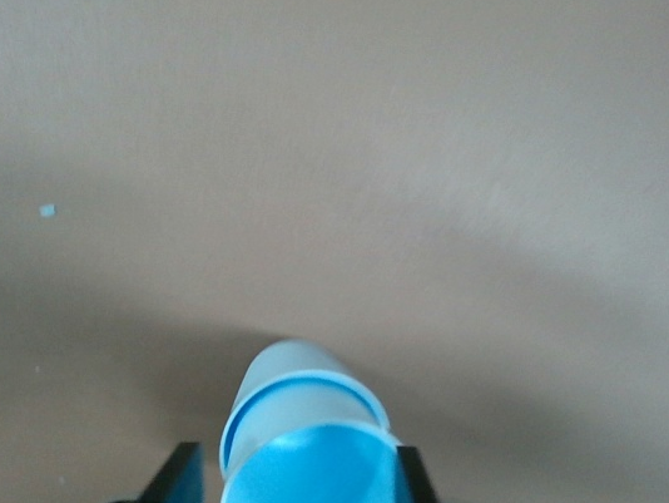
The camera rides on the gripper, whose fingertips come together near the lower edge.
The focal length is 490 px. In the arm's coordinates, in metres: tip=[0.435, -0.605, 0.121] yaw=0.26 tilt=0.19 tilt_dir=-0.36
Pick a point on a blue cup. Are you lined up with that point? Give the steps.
Blue cup: at (308, 445)
Going straight down, the gripper lands at: (277, 365)
Error right in the picture ≈ 0.012 m
Error up in the picture ≈ -0.026 m
Picture right, in the arm's axes = (cos(yaw), sin(yaw)) = (cos(0.26), sin(0.26)) = (0.966, 0.257)
Picture up, in the arm's axes = (-sin(yaw), cos(yaw)) = (-0.257, 0.966)
Move = error right × picture right + error up × picture up = 0.012 × (0.966, 0.257) + (-0.026) × (-0.257, 0.966) = (0.018, -0.022) m
Goal = tip + move = (0.435, -0.605) + (0.018, -0.022) = (0.453, -0.627) m
Distance to move = √(0.018² + (-0.022)²) = 0.028 m
Lined up (within 0.02 m)? 0.028 ≥ 0.02, so no
